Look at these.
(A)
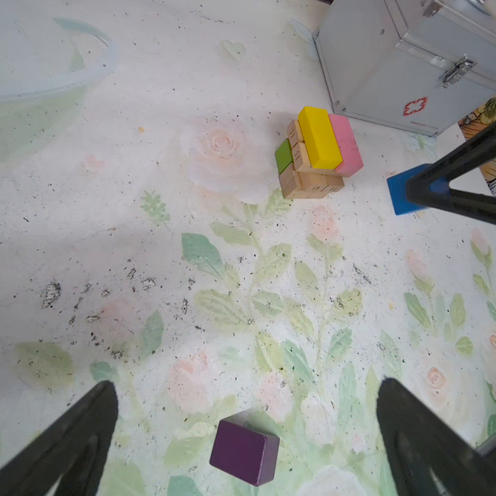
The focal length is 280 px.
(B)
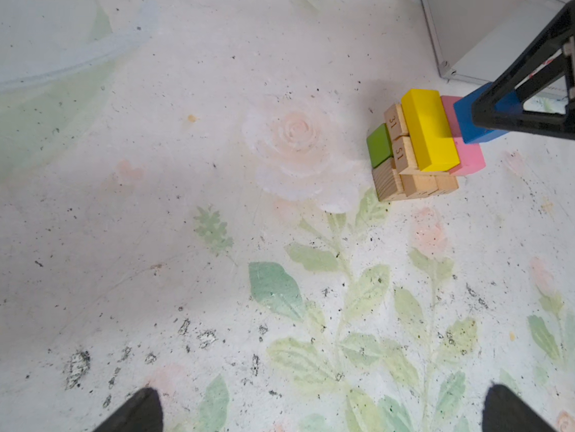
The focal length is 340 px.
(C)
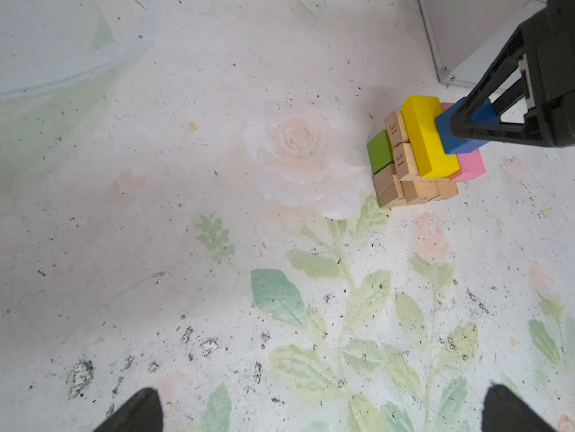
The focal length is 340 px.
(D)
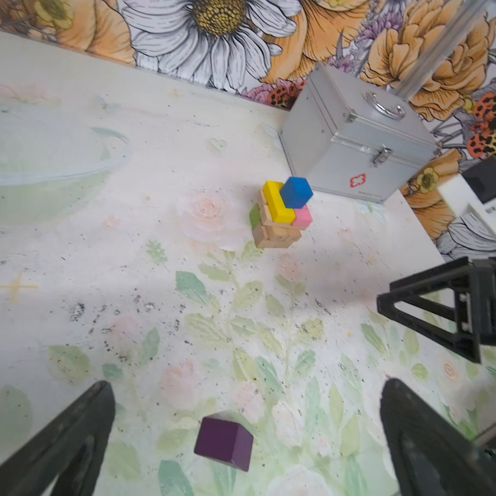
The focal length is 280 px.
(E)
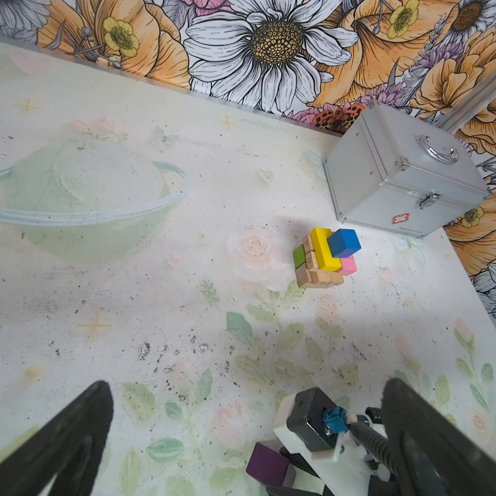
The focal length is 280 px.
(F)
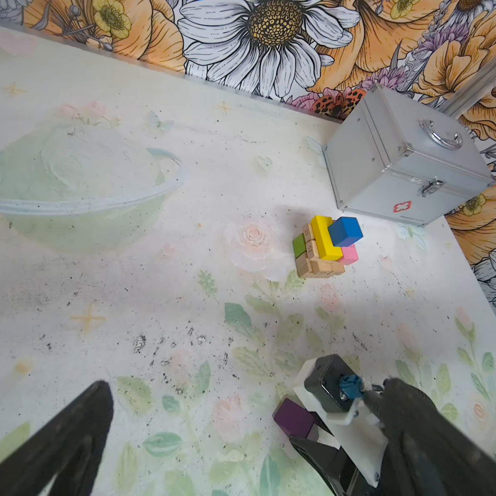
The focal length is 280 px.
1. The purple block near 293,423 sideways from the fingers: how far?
right: 5.2 cm
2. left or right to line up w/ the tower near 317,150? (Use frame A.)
right
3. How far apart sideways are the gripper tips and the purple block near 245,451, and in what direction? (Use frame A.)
left: 0.2 cm
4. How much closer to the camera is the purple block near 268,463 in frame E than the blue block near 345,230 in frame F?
7.6 cm
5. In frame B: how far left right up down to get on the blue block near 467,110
right: 10.2 cm, up: 3.9 cm
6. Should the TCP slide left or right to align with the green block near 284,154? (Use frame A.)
right
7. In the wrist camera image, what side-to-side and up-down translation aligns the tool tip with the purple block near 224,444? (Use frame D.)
left: 2.1 cm, down: 18.6 cm
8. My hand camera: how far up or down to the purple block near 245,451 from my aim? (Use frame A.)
down: 14.2 cm
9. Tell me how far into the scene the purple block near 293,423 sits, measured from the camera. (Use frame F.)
approx. 31.7 cm
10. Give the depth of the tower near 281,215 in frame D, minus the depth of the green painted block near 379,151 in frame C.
6.5 cm
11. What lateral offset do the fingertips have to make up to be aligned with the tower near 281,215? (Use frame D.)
right: 4.7 cm
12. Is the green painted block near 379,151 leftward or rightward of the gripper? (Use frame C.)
right
